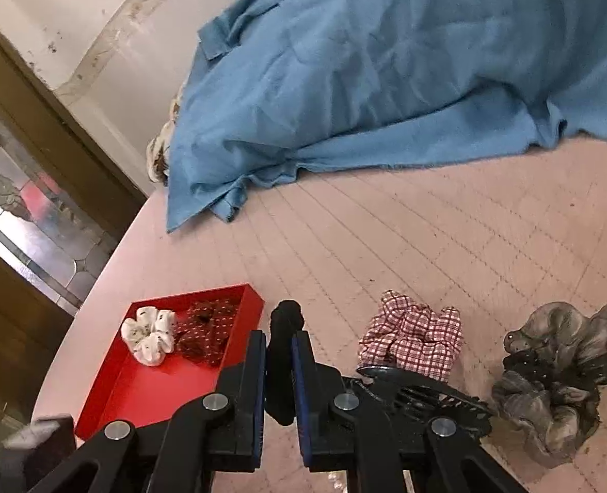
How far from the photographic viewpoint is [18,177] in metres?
0.752

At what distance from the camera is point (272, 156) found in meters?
0.548

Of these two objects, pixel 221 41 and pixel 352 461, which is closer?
pixel 352 461

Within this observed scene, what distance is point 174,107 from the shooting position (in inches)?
29.69

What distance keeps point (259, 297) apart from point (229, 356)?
87 millimetres

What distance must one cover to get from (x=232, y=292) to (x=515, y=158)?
383 mm

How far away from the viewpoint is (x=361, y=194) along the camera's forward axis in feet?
1.368

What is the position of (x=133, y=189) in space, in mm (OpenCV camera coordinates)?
(-697, -242, 1161)

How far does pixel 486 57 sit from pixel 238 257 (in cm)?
44.7

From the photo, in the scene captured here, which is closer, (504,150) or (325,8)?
(504,150)

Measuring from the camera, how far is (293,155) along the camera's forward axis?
0.531 metres

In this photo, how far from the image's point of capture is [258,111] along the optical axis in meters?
0.485

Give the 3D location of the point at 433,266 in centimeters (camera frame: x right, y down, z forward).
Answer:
(12.6, 1.8, 28.8)

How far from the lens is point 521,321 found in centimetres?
20.7

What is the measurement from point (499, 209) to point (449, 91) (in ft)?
0.605

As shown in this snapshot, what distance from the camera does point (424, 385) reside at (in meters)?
0.184

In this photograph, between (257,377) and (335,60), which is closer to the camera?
(257,377)

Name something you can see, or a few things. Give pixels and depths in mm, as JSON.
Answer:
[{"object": "red tray", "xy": [134, 395], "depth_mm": 343}, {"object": "bedspread", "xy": [511, 252], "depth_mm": 250}]
